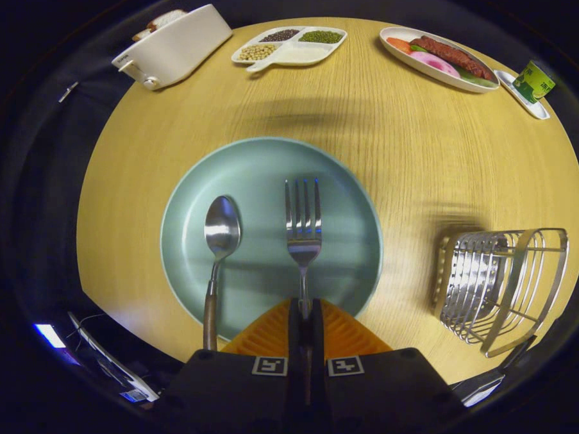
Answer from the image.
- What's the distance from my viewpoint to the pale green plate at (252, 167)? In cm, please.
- Around 19.2 cm.
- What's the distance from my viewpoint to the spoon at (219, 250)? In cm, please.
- Around 18.8 cm.
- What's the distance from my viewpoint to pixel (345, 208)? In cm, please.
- Around 17.1 cm.
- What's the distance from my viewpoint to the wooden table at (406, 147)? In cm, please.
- Around 17.0 cm.
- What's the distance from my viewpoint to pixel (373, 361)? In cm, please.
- Around 5.5 cm.
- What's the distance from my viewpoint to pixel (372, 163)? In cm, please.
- Around 17.7 cm.
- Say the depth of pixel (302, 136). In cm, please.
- Around 19.5 cm.
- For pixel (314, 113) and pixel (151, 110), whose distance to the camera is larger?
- Pixel (151, 110).
